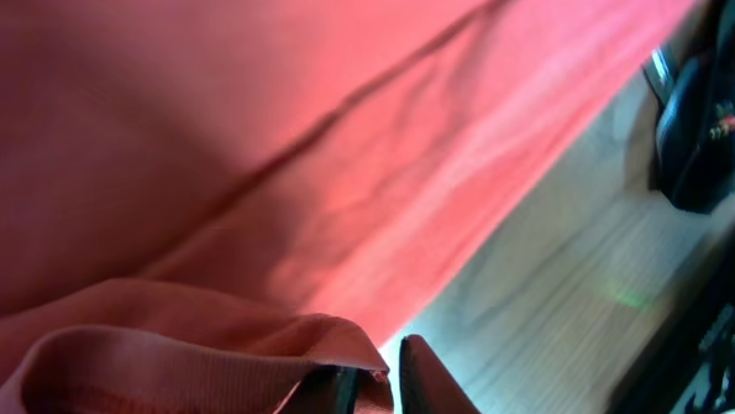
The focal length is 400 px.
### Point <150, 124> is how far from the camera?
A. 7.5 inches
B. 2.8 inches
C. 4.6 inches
C

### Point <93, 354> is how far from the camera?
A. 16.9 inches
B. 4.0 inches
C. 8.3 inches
B

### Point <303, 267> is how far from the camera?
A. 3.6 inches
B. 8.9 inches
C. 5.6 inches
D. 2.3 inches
C

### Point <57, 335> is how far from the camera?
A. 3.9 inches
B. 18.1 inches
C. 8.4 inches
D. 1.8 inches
A

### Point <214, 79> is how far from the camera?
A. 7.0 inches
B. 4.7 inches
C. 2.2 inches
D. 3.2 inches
B

